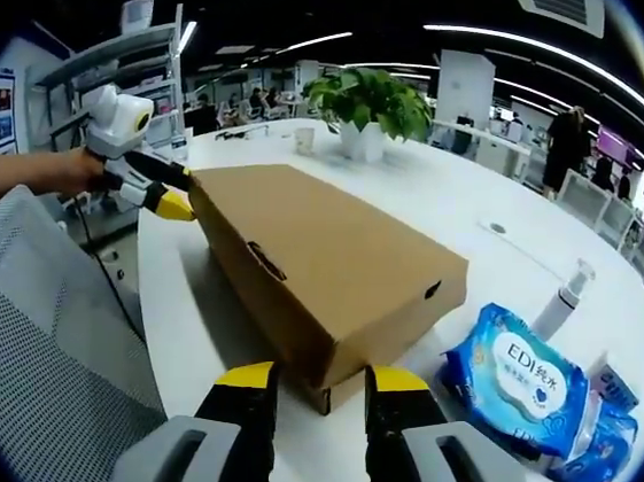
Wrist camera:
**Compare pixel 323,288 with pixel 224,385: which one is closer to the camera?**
pixel 224,385

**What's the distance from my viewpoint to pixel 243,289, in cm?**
14.7 centimeters

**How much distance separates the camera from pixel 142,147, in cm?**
24.0 centimeters

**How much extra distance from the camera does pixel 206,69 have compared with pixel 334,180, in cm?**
405.7 centimeters

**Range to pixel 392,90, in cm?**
55.5 centimeters

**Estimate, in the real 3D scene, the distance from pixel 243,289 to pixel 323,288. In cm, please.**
6.5 centimeters

